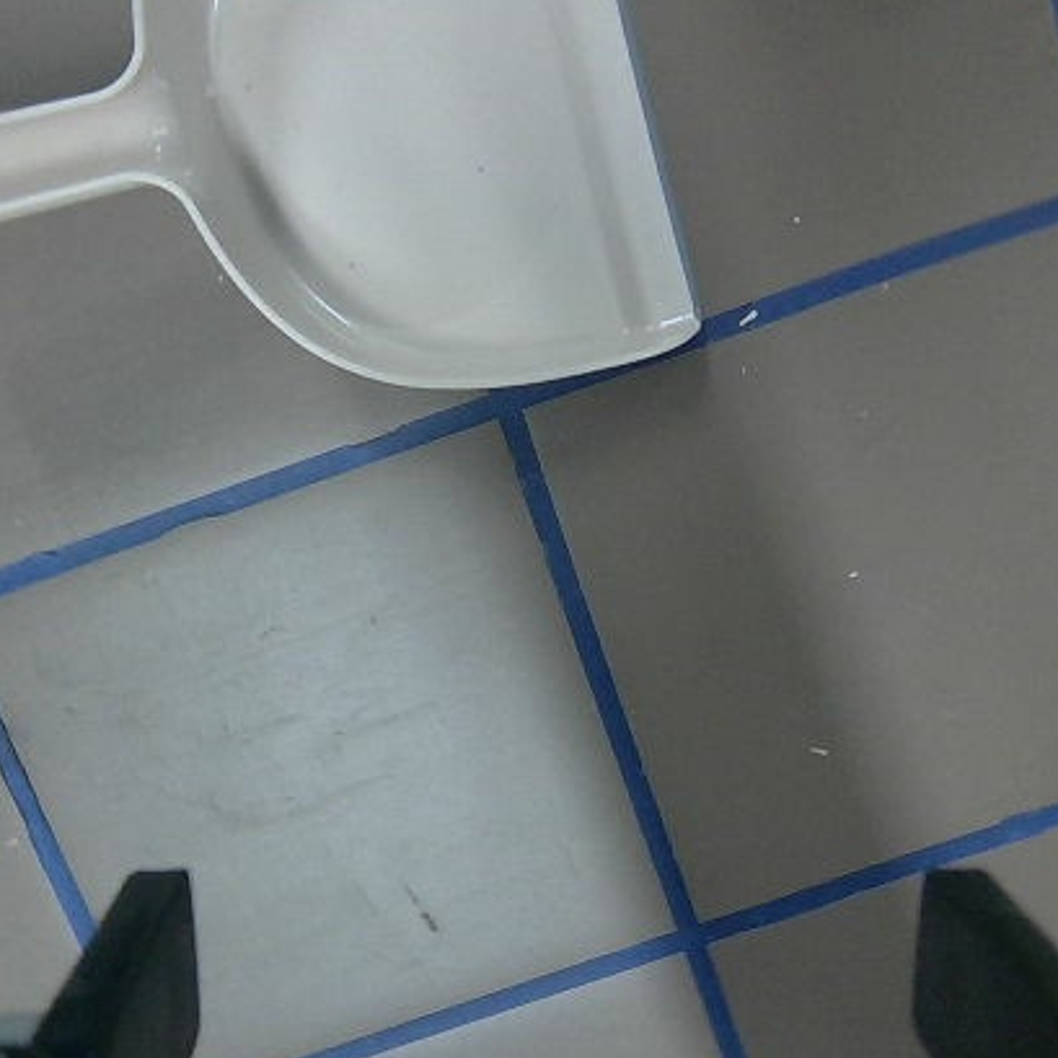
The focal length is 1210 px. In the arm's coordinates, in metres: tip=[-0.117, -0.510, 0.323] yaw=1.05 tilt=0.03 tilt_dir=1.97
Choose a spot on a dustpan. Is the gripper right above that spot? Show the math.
Dustpan: pixel (407, 156)
Spot straight below the gripper: (504, 536)
Offset right in the image ≈ -0.033 m
Offset up in the image ≈ 0.142 m
Image right, in the arm's axes = (cos(yaw), sin(yaw)) = (cos(1.05), sin(1.05)) = (0.498, 0.867)
Image up, in the arm's axes = (-sin(yaw), cos(yaw)) = (-0.867, 0.498)
Move = offset right × image right + offset up × image up = -0.033 × (0.498, 0.867) + 0.142 × (-0.867, 0.498) = (-0.140, 0.042) m
Target = tip + move = (-0.117, -0.510) + (-0.140, 0.042) = (-0.257, -0.468) m
Distance to move = √((-0.140)² + 0.042²) = 0.146 m
Lined up (within 0.02 m)? 0.146 ≥ 0.02, so no
